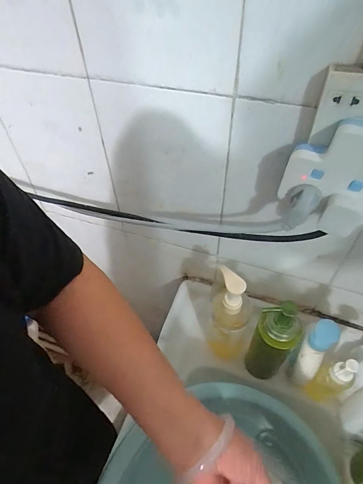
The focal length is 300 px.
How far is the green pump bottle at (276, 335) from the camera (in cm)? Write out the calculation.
Edge pixels: (289, 301), (261, 379)
Actual span ≈ 12.9 cm
Apparent span = √((289 - 261)² + (379 - 301)²) = 83 px
Depth = focal length × actual span / apparent span = 300 × 12.9 / 83 = 46.6 cm
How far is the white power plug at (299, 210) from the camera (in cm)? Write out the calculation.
Edge pixels: (317, 188), (282, 228)
Actual span ≈ 6.3 cm
Apparent span = √((317 - 282)² + (228 - 188)²) = 53 px
Depth = focal length × actual span / apparent span = 300 × 6.3 / 53 = 35.7 cm
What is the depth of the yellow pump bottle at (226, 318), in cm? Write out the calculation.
Edge pixels: (238, 275), (221, 359)
Actual span ≈ 14.4 cm
Apparent span = √((238 - 221)² + (359 - 275)²) = 86 px
Depth = focal length × actual span / apparent span = 300 × 14.4 / 86 = 50.2 cm
